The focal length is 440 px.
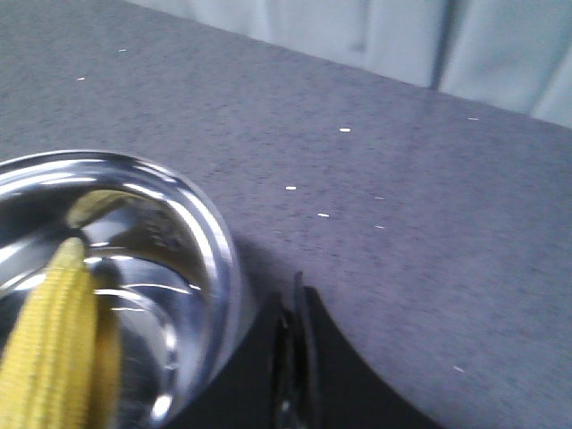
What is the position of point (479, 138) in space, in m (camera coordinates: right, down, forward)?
(0.202, -0.068, 0.455)

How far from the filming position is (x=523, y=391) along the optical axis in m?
0.30

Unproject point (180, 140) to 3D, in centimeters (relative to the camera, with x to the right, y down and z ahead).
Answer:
(-11.2, -6.9, 48.2)

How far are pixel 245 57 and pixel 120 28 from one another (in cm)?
20.2

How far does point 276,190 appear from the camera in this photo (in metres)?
0.43

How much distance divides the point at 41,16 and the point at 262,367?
2.487 ft

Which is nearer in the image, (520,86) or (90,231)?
(90,231)

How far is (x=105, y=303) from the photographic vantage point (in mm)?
322

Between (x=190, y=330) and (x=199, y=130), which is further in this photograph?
(x=199, y=130)

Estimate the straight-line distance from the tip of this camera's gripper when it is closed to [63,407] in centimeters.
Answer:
18.2

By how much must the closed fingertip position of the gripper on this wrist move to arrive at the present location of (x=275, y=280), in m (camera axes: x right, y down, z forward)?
(-0.009, 0.032, 0.253)

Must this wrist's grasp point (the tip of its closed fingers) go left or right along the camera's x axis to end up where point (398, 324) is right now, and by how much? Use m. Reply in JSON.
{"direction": "right", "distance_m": 0.085}

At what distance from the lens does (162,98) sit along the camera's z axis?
1.732 ft

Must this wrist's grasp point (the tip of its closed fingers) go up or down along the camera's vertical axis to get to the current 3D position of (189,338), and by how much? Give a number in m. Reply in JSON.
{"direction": "down", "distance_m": 0.061}

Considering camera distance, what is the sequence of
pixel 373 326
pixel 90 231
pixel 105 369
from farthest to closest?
pixel 373 326, pixel 90 231, pixel 105 369

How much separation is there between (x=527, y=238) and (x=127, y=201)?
32.5cm

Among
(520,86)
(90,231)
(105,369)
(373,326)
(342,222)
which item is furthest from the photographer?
(520,86)

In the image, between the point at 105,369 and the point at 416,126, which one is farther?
the point at 416,126

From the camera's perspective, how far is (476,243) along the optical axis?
37.9 cm

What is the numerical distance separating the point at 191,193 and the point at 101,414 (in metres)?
0.15

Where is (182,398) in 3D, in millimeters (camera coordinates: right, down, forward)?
(-48, 92, 211)

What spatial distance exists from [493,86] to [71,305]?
1.482ft

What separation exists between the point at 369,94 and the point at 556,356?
318 mm

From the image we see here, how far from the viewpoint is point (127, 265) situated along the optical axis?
32.9cm

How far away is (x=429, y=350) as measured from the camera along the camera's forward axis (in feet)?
1.07

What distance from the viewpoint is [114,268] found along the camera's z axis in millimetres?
330

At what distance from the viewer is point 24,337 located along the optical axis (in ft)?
0.82
